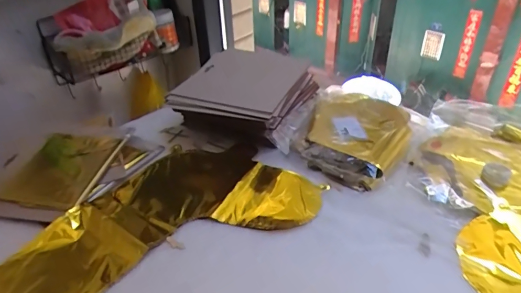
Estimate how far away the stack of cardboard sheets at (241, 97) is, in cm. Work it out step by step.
Edges: (165, 98), (318, 86)
True size ~ 25.3 cm
Size in pixels = sqrt((318 - 165)**2 + (98 - 86)**2) = 153 px
Focal length ~ 390 px
Depth = focal length * true size / size in pixels = 390 * 25.3 / 153 = 64.5 cm
